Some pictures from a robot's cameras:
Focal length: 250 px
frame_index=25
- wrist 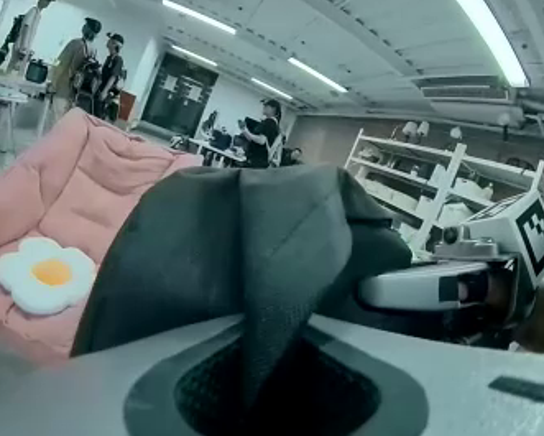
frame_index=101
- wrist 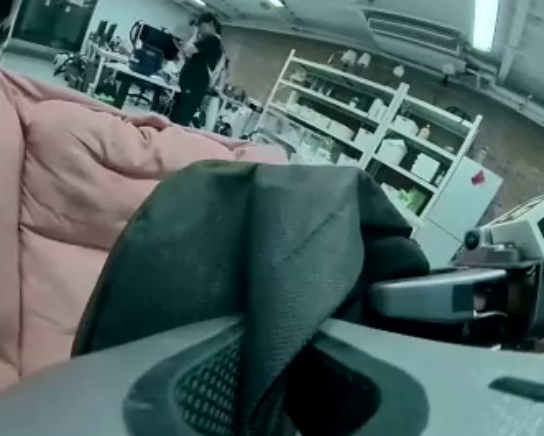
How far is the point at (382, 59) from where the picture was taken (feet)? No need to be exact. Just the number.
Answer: 10
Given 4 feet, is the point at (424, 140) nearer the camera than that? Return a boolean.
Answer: false
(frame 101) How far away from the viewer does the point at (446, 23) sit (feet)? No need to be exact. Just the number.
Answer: 7
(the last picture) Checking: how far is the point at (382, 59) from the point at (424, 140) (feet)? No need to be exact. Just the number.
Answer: 5
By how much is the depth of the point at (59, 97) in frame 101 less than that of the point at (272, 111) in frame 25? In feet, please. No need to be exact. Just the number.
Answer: 9
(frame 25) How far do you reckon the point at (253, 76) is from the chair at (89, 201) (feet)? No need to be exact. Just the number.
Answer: 17
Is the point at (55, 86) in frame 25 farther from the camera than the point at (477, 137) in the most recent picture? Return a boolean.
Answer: false
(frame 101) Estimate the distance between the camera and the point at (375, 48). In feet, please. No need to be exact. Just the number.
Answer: 11
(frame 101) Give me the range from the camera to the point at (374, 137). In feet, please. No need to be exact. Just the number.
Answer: 10
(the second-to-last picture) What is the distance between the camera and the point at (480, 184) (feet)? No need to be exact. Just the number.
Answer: 8
